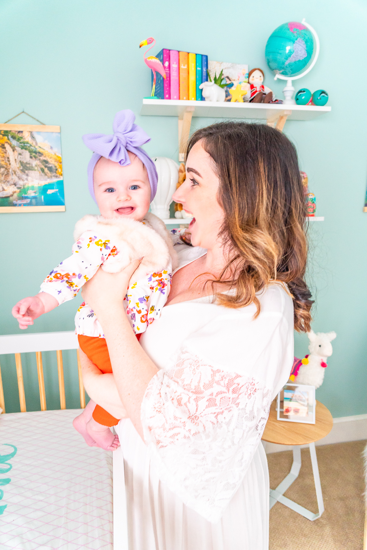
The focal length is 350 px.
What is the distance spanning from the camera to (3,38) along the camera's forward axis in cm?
171

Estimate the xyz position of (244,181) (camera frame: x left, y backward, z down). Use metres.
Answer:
(-0.17, -0.96, -0.26)

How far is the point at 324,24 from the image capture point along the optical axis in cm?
207

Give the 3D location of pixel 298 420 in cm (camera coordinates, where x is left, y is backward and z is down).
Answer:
(-60, -182, 77)

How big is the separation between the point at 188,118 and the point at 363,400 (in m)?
2.32

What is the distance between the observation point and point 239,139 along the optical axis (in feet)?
3.25

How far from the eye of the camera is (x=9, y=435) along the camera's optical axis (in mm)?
1449

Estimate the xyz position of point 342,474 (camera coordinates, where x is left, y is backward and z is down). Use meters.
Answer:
(-1.02, -2.22, 1.28)

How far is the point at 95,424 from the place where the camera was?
1.08 metres

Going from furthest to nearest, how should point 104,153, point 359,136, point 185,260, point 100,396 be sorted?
1. point 359,136
2. point 185,260
3. point 104,153
4. point 100,396

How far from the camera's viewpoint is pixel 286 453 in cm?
243

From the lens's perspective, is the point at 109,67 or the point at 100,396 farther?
the point at 109,67

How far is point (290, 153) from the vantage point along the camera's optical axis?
102 centimetres

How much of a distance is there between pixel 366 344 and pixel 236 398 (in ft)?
7.07

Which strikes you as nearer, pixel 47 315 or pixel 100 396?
pixel 100 396

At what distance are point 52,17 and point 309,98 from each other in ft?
4.63

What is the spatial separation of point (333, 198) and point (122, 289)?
6.12 ft

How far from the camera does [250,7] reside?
77.7 inches

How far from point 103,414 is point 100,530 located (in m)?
0.33

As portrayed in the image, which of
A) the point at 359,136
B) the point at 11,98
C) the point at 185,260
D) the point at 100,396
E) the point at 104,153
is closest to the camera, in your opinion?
the point at 100,396

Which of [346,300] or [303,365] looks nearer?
[303,365]

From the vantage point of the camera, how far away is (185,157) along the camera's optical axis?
132cm

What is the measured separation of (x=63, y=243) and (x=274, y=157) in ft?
4.42
